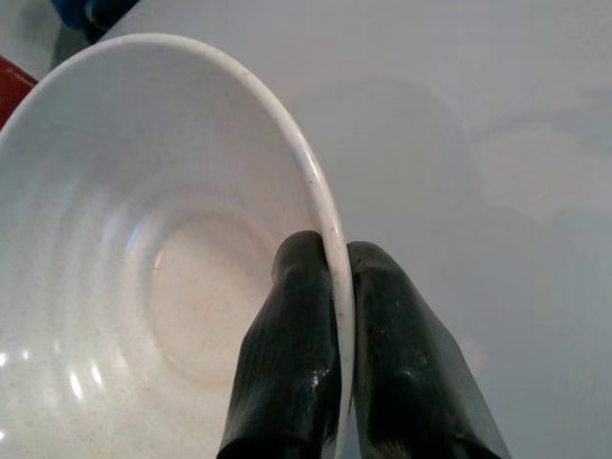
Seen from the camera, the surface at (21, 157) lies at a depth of 0.143 meters.
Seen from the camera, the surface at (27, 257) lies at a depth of 0.157 meters.
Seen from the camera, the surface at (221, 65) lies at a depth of 0.094 meters.
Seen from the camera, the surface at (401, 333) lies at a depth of 0.062 meters.
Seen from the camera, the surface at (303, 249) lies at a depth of 0.079 meters.
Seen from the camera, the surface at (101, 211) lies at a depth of 0.159 meters.
